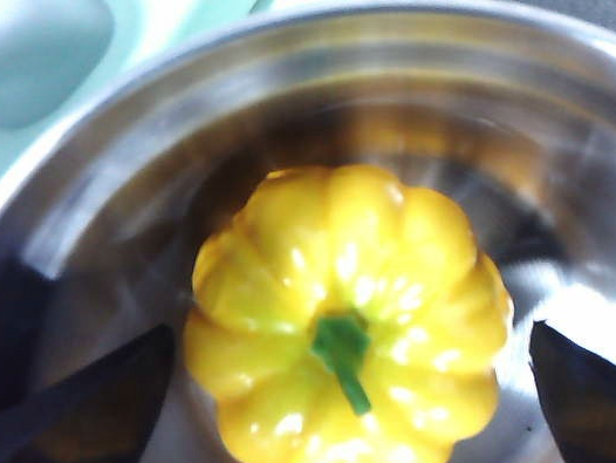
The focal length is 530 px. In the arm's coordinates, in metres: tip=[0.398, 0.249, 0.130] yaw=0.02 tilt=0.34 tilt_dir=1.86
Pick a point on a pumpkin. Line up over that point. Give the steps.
Pumpkin: pixel (347, 403)
Where the gripper would land: (355, 340)
Error right in the picture: about -0.001 m
Error up in the picture: about -0.012 m
Picture right, in the arm's axes = (cos(yaw), sin(yaw)) = (cos(0.02), sin(0.02)) = (1.000, 0.020)
Picture up, in the arm's axes = (-sin(yaw), cos(yaw)) = (-0.020, 1.000)
Move = error right * picture right + error up * picture up = -0.001 * (1.000, 0.020) + (-0.012) * (-0.020, 1.000) = (-0.001, -0.012) m
Target = tip + move = (0.398, 0.249) + (-0.001, -0.012) = (0.397, 0.237) m
Length of the move = sqrt((-0.001)^2 + (-0.012)^2) = 0.012 m
Lined up already (within 0.02 m)? 0.012 < 0.02, so yes
